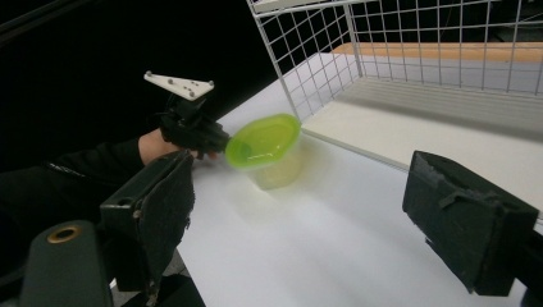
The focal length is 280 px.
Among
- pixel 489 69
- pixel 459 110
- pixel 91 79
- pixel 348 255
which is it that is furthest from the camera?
pixel 91 79

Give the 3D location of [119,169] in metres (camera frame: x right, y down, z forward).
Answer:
(-0.228, 0.023, 0.419)

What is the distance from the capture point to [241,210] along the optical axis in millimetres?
368

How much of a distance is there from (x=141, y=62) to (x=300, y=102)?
807mm

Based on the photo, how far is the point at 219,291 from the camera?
0.29 metres

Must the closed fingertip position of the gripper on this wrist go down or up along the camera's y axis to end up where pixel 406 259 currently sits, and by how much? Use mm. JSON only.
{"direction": "down", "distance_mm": 83}

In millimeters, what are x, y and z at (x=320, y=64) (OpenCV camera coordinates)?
(115, -203, 628)

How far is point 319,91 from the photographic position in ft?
1.74

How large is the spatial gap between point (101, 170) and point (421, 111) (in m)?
0.46

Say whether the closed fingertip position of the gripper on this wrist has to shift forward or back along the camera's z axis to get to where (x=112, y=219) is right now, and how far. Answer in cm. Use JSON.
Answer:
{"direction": "back", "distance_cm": 4.6}

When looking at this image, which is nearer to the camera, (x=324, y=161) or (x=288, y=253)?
(x=288, y=253)

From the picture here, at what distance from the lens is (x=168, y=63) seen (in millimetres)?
1113

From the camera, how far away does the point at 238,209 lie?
37.2 cm

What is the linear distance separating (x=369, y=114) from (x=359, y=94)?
65mm

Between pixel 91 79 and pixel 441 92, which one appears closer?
pixel 441 92

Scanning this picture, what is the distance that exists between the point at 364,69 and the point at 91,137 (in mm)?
1029

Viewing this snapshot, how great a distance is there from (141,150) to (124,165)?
0.03 meters

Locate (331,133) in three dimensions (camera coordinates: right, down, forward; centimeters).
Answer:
(8.7, -2.9, 39.6)

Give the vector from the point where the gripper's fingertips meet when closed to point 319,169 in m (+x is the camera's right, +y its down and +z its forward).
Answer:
(0.056, 0.012, 0.256)

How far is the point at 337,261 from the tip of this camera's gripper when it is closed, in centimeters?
18.6

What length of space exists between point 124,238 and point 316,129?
370 mm

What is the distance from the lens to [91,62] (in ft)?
3.20

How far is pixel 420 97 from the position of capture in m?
0.38

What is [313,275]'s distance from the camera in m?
0.26

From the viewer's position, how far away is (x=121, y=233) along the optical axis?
0.219ft

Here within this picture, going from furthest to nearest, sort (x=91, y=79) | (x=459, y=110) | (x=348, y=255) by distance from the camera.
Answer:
(x=91, y=79) → (x=459, y=110) → (x=348, y=255)

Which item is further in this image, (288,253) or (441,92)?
(441,92)
